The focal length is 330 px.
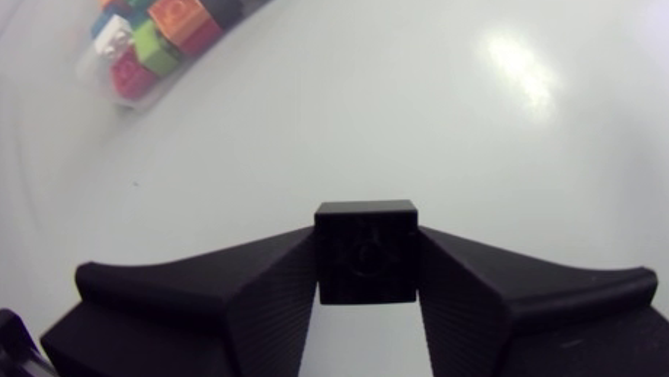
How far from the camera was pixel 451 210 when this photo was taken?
193mm

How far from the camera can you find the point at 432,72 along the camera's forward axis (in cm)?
19.8

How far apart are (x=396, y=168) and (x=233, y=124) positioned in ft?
0.369

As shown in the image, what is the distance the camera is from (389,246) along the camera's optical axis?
0.102 metres

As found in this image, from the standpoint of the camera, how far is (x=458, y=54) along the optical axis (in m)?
0.196

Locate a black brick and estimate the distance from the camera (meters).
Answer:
(367, 246), 0.103 meters

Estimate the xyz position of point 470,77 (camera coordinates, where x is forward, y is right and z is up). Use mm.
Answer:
(194, 89, 72)

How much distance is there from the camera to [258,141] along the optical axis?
8.33 inches

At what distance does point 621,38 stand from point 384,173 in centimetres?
23.8

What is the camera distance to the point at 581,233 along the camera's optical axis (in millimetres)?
178

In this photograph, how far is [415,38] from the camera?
20.1 centimetres

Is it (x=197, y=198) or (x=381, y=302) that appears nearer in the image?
(x=381, y=302)

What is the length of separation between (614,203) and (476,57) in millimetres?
149

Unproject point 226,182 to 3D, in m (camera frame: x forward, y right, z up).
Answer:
(0.213, -0.073, 0.003)

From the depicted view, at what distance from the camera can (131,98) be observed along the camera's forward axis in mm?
208

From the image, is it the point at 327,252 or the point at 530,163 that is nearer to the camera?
the point at 327,252

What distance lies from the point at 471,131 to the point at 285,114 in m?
0.121
